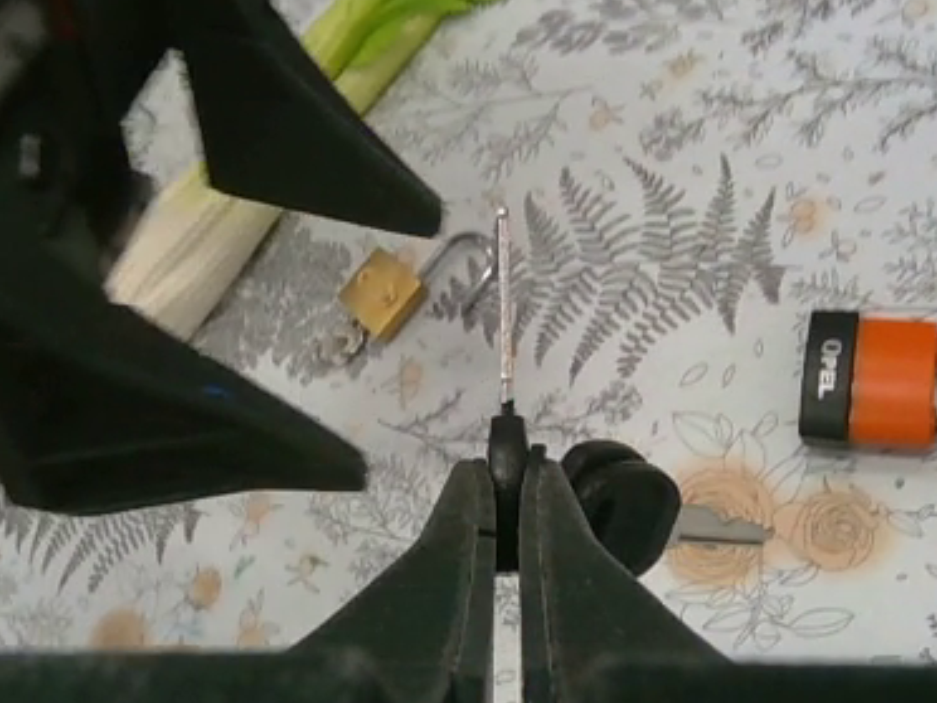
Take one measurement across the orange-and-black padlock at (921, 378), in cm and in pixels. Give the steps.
True size ≈ 4.1 cm
Edges: (915, 449), (927, 324)
Size in the image = √((927 - 915)² + (449 - 324)²) = 126 px
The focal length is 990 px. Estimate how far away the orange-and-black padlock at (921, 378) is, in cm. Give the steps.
Depth = focal length · true size / size in the image = 990 · 4.1 / 126 = 32.2 cm
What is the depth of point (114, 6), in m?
0.238
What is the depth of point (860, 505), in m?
0.329
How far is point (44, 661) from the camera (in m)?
0.035
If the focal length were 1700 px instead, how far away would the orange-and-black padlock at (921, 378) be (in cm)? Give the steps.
Depth = focal length · true size / size in the image = 1700 · 4.1 / 126 = 55.3 cm
